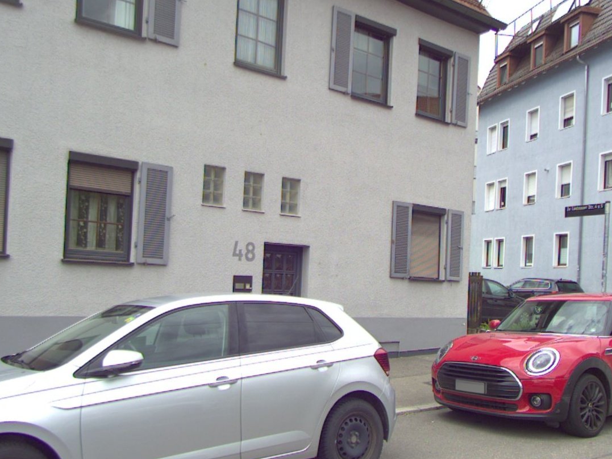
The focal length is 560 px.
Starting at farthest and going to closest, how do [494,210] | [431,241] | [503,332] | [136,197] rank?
[494,210] > [431,241] > [136,197] > [503,332]

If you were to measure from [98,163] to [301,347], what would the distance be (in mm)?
4896

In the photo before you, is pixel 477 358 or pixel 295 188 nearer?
pixel 477 358

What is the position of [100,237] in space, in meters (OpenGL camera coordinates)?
(-3.02, -0.12, -8.06)

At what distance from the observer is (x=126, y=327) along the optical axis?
3541 mm

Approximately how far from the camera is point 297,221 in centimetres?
959

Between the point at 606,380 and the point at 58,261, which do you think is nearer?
the point at 606,380

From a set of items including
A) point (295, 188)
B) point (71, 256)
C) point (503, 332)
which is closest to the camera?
point (503, 332)

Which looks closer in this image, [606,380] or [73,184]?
[606,380]

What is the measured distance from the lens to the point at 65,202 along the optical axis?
770 cm

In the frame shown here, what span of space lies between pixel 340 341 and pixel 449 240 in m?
7.74

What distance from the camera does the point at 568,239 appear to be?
25652mm

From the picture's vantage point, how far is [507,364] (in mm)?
5833

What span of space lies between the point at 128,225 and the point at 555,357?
18.6 ft

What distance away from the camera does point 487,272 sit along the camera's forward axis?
102ft

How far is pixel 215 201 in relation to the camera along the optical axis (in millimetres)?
8850

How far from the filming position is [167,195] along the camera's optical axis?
8.22m

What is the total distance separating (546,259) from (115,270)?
23.6m

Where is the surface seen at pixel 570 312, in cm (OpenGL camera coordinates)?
(359, -110, -783)

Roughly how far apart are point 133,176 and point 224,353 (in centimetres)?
485

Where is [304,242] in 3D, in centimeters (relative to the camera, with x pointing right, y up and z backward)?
(-3, -23, -970)

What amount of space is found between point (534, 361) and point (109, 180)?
587cm

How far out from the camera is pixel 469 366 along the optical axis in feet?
20.5
